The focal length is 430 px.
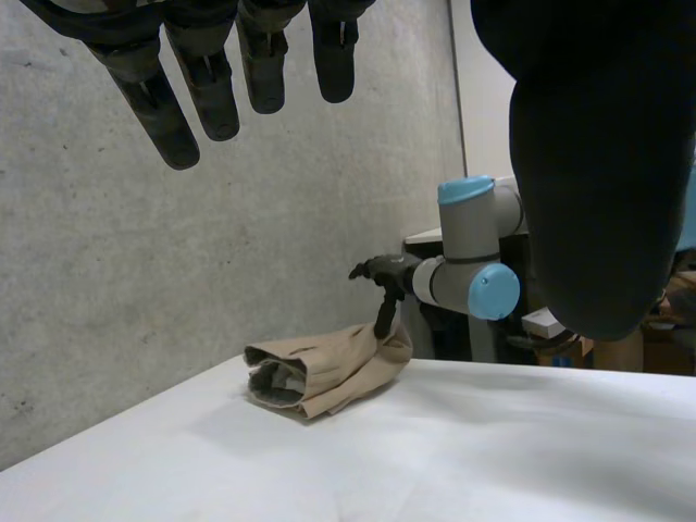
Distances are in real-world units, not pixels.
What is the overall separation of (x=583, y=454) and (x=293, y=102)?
106.9 cm

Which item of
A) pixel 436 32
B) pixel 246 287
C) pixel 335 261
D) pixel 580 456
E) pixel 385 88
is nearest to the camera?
pixel 580 456

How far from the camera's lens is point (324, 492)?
0.432 metres

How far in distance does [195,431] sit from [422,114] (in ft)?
6.111

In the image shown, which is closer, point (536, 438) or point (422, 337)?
point (536, 438)

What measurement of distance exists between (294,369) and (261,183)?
58.1 centimetres

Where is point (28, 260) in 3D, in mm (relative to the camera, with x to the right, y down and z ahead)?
(-468, -6, 618)

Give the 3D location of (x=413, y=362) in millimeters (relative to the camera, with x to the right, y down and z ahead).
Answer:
(112, 171, 743)

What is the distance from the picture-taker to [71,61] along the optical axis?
68.2 centimetres

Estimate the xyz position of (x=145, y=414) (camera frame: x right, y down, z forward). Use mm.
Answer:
(-334, 247, 695)

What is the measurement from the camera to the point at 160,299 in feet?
2.634

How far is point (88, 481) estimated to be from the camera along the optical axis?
51.2 cm

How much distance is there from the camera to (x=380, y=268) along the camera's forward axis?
0.667 m

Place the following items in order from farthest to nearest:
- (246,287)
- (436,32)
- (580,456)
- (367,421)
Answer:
1. (436,32)
2. (246,287)
3. (367,421)
4. (580,456)

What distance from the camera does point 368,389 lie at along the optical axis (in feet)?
2.003

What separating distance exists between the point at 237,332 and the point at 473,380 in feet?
1.800

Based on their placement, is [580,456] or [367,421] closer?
[580,456]

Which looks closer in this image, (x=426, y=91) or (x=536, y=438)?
(x=536, y=438)

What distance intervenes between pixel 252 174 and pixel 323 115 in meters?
0.401

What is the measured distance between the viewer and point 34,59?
638 mm

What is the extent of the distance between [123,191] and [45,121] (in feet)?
0.501

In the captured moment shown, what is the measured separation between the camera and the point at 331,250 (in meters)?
1.323

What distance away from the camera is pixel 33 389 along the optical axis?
61.4 centimetres
